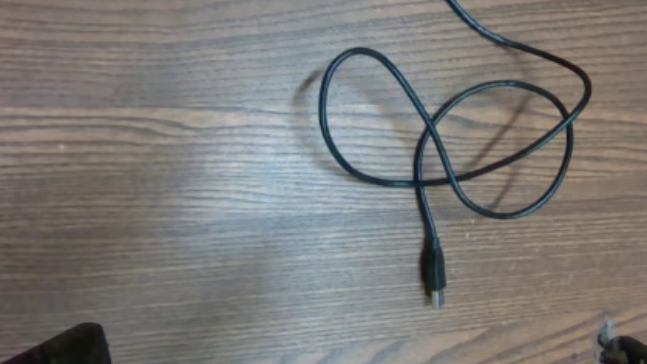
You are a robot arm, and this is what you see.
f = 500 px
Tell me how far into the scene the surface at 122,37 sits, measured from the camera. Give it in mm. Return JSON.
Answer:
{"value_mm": 314}
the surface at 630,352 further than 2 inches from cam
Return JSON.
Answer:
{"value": true}
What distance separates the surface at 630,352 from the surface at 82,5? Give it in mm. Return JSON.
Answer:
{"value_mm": 329}
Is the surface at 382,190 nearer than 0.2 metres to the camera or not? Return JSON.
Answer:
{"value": false}
